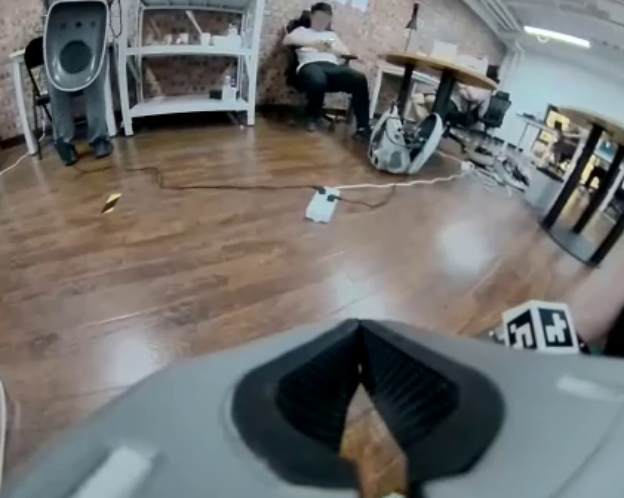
Estimate the camera's range to the point at (449, 166). Measure in m. Use a full sentence. The range from the camera to the point at (449, 166) is 1.48 meters.
what depth is the point at (217, 27) at
Measure in m. Use a full sentence. The point at (217, 27) sits 1.29 meters from the camera.
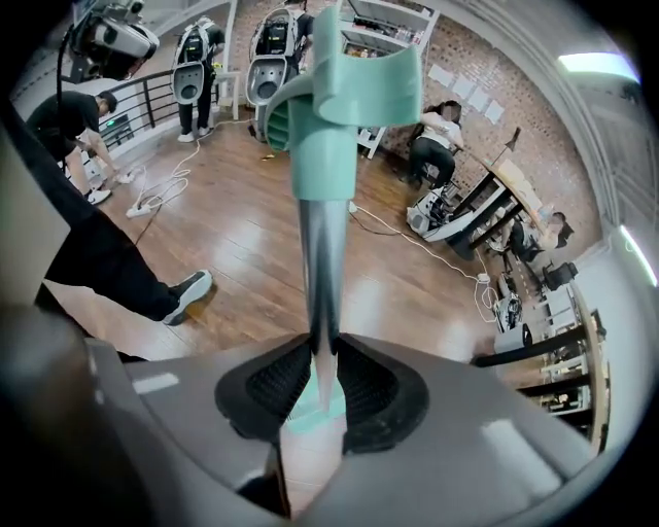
Estimate the camera's range to the point at (380, 257). Measure in m. Use a full sentence. The range from the camera to the point at (380, 257) is 0.89 meters.
what depth is the point at (223, 269) at
Measure in m. Use a full sentence. The point at (223, 269) sits 0.63 meters from the camera.
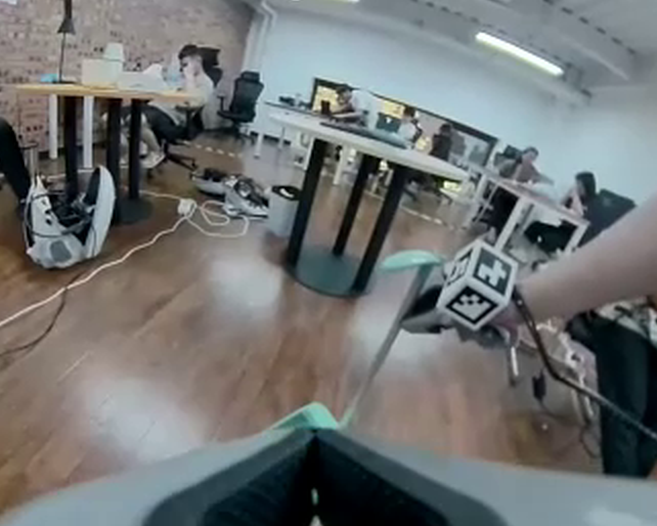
Estimate the camera's range to the point at (506, 236). Measure in m. Use a full sentence. The range from the camera to the point at (506, 236) is 2.55 meters.
what depth is the point at (191, 332) at
Measure in m. Use a full sentence. The point at (191, 332) sits 1.00 meters from the camera.
